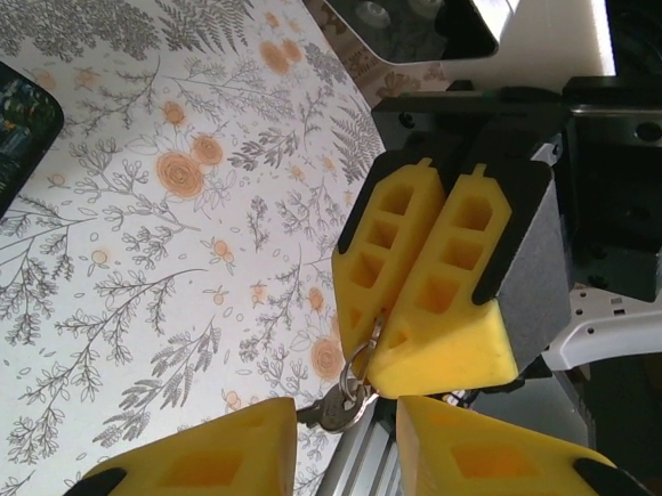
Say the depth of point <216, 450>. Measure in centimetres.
7 cm or so.

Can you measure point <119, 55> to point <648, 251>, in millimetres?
That's roughly 371 mm.

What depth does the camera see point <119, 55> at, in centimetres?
Somewhere near 35 cm.

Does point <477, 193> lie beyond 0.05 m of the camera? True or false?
true

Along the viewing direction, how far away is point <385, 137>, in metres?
I'd say 0.17 m.

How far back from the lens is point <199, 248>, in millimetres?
It's about 343 mm away.

